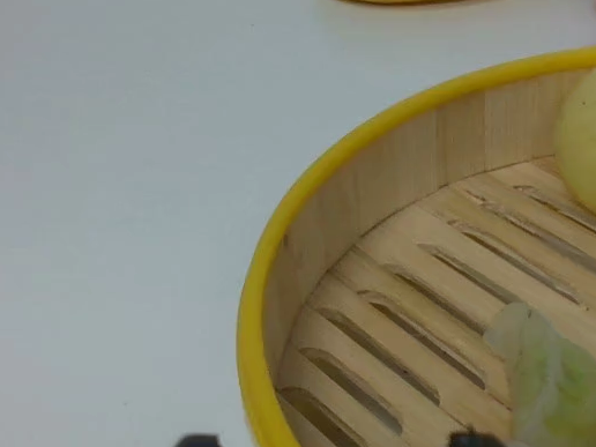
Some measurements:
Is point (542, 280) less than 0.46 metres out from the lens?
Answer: yes
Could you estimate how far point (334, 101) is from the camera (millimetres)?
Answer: around 438 millimetres
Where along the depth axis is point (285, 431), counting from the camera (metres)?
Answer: around 0.231 metres
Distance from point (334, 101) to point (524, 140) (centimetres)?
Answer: around 10.6 centimetres
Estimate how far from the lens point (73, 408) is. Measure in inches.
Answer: around 12.6 inches
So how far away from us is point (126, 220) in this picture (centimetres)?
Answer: around 39.1 centimetres
